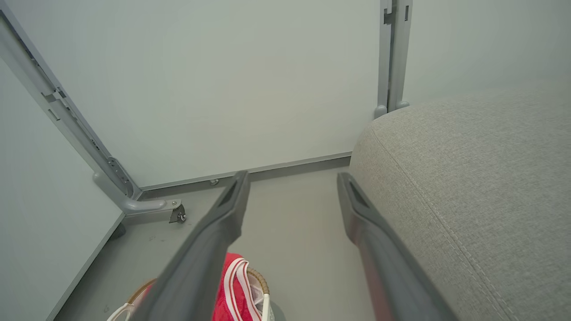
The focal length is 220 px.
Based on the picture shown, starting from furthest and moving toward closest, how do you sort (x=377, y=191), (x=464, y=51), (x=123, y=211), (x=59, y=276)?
(x=123, y=211), (x=464, y=51), (x=59, y=276), (x=377, y=191)

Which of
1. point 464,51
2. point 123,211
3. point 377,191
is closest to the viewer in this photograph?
point 377,191

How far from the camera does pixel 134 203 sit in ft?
2.547

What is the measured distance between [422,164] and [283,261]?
44.7cm

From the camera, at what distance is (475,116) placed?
0.338 meters

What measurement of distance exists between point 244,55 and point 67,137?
57.7 centimetres

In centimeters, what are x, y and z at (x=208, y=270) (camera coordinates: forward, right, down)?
(6.7, -2.3, 3.4)

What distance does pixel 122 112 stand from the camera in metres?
0.713

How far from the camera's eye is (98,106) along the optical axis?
0.699 meters

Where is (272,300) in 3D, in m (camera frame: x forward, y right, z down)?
(0.523, -0.030, 0.339)

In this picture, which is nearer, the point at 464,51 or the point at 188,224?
the point at 464,51

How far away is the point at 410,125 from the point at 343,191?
34.8cm

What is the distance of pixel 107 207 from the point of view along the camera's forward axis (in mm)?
718

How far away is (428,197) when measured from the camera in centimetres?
27.0

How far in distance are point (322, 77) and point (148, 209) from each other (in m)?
0.747

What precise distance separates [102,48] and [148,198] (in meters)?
0.593

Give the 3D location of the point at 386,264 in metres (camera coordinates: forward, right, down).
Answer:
(0.065, 0.030, 0.031)

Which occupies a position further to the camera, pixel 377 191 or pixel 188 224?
pixel 188 224

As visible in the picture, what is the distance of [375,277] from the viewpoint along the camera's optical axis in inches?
2.62

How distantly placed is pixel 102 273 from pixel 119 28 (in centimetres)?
75.0

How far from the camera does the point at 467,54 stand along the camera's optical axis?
24.66 inches

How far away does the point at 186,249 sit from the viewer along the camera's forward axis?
2.73 inches

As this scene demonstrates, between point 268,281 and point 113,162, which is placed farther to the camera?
point 113,162
